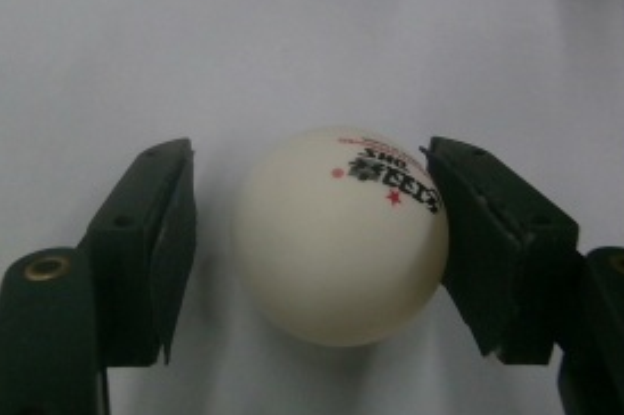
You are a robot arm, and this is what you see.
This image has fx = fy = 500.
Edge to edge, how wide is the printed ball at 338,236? 35 millimeters.
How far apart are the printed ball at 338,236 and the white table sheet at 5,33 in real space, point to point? 117 millimeters.
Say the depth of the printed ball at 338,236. 71 millimeters.
